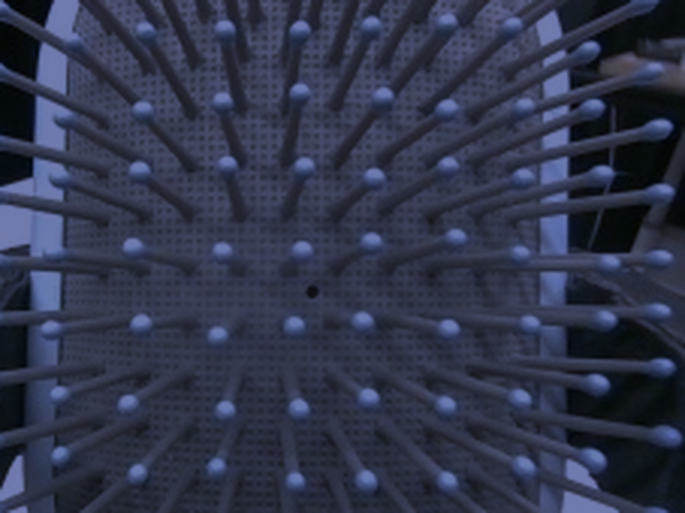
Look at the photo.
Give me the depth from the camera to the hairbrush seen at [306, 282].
8.4 centimetres

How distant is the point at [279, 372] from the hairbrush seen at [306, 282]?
1.2 centimetres

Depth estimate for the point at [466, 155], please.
8.9 centimetres

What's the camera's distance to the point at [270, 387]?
8.2 centimetres

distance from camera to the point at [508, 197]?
8.6 centimetres

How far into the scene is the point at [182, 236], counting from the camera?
8.1 centimetres

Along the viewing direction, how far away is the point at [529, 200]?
8.5 centimetres

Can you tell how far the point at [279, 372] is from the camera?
8.2 centimetres

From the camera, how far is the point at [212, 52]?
8.4 centimetres

